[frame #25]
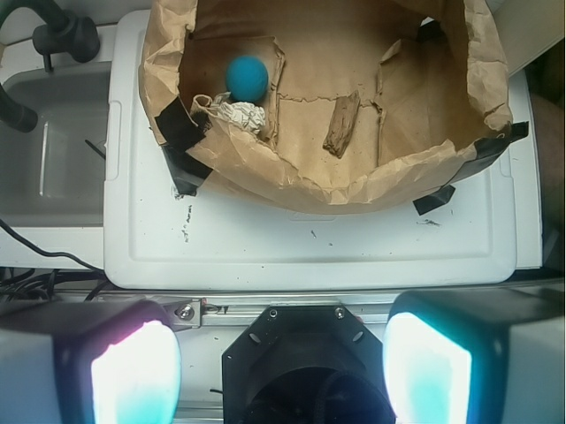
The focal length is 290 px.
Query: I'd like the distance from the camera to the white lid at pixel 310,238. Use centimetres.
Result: 28.2 centimetres
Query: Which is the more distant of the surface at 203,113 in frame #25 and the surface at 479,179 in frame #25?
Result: the surface at 479,179 in frame #25
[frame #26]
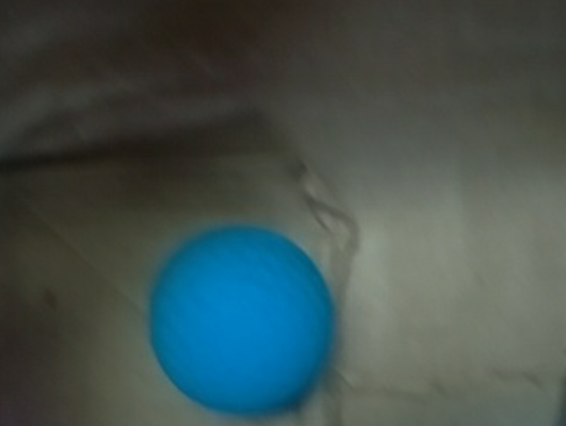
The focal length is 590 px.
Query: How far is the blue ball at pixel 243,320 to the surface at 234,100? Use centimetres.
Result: 5.9 centimetres
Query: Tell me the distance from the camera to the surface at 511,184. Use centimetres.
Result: 15.2 centimetres
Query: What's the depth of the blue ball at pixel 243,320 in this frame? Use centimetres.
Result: 12.0 centimetres
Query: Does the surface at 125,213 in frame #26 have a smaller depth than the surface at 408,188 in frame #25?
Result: yes
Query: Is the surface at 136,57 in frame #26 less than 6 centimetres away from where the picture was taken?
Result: no
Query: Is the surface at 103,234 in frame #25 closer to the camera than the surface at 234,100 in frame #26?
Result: no
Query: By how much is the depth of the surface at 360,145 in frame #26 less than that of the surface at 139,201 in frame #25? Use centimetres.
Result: 13.3 centimetres
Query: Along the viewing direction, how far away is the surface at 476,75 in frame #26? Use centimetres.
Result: 15.1 centimetres
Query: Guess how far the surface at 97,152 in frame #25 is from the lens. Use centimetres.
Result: 37.3 centimetres
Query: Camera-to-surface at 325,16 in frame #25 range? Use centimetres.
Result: 28.4 centimetres
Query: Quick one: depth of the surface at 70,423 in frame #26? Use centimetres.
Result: 14.9 centimetres
